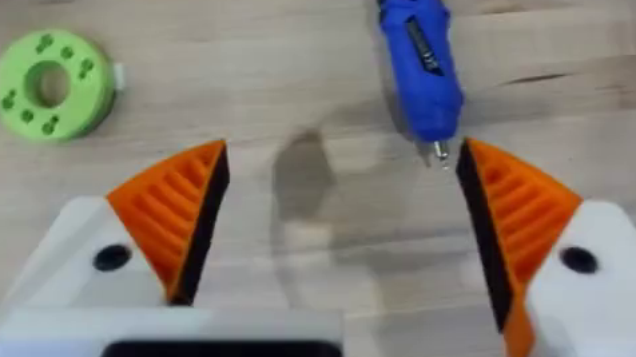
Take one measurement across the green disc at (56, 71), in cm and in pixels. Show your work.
Physical span ≈ 8.8 cm
Edges: (47, 141), (62, 31)
Span in pixels = √((62 - 47)² + (141 - 31)²) = 111 px
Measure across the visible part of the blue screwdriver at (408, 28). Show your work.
Physical span ≈ 5.2 cm
Edges: (385, 35), (450, 18)
Span in pixels = √((450 - 385)² + (35 - 18)²) = 67 px
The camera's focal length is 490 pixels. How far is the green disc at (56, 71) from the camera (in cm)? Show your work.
Depth = focal length · physical span / span in pixels = 490 · 8.8 / 111 = 38.8 cm
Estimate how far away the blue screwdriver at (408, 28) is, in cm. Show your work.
Depth = focal length · physical span / span in pixels = 490 · 5.2 / 67 = 38.0 cm
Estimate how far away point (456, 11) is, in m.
0.414
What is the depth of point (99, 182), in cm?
40.3
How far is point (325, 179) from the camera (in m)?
0.405
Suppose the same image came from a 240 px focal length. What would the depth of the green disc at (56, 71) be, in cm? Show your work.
Depth = focal length · physical span / span in pixels = 240 · 8.8 / 111 = 19.0 cm
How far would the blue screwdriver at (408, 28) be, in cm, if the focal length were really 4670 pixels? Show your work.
Depth = focal length · physical span / span in pixels = 4670 · 5.2 / 67 = 362.4 cm
